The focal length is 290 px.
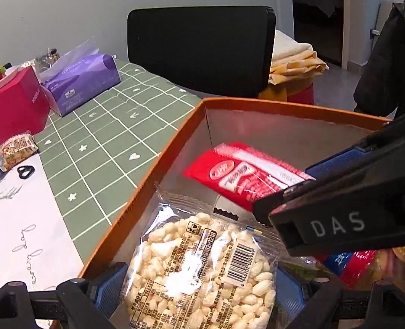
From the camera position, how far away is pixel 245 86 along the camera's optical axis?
0.511m

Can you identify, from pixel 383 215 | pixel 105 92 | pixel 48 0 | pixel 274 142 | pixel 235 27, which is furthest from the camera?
pixel 48 0

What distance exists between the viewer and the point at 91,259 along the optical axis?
0.127 meters

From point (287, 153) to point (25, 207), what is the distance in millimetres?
345

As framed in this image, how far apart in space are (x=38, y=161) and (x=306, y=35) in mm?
2823

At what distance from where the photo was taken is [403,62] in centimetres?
50.4

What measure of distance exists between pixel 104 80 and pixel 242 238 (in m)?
0.516

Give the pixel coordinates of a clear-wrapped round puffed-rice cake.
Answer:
(201, 280)

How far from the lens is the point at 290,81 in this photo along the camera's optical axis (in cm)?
79.2

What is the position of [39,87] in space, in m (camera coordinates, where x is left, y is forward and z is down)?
(0.352, 0.535, -0.178)

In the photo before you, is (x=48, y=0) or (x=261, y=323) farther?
(x=48, y=0)

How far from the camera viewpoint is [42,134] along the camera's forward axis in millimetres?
494

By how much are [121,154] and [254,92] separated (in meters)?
0.268

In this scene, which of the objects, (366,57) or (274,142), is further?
(366,57)

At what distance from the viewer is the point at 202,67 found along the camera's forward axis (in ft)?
1.854

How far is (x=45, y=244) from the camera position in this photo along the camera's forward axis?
0.286 meters

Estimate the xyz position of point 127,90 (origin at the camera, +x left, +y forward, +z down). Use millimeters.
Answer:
(148, 538, -150)

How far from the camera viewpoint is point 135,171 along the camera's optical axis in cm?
35.4
